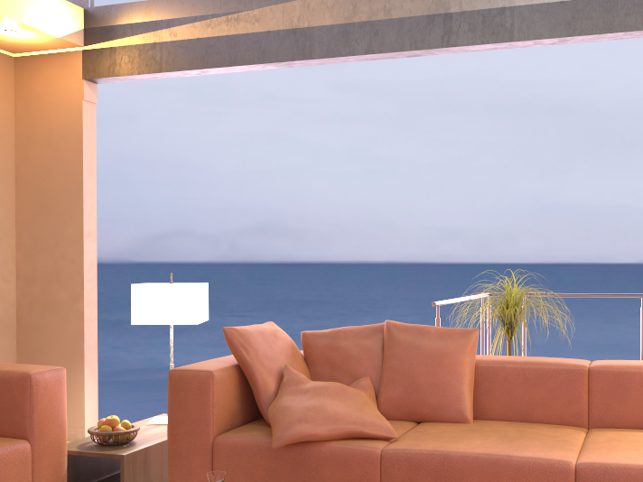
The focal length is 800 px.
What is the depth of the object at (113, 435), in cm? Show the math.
Edges: (87, 431), (139, 430)
Actual span ~ 24.6 cm
Span in pixels = sqrt((139 - 87)**2 + (431 - 430)**2) = 52 px
Depth = focal length * actual span / span in pixels = 800 * 24.6 / 52 = 378.5 cm
